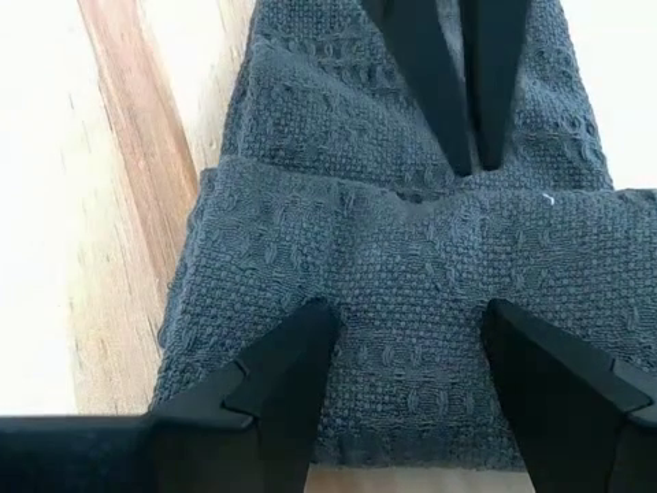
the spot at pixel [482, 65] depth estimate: 0.09 meters
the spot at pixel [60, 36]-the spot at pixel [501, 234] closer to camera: the spot at pixel [501, 234]
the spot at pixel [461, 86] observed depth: 0.10 meters
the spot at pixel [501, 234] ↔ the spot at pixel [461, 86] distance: 0.04 meters
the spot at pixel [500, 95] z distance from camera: 0.10 meters
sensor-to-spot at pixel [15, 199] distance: 0.14 meters
